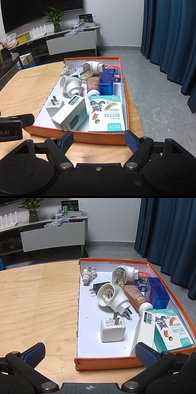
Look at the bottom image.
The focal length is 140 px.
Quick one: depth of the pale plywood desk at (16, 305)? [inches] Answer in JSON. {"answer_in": 12.4}
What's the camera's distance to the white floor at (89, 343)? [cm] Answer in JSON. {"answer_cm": 24.7}
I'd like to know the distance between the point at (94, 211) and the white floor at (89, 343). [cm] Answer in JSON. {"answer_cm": 169.7}
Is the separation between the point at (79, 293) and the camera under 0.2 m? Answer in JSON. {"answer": false}
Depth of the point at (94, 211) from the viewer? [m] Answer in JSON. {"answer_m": 1.506}
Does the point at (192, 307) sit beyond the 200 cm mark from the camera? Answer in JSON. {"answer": false}
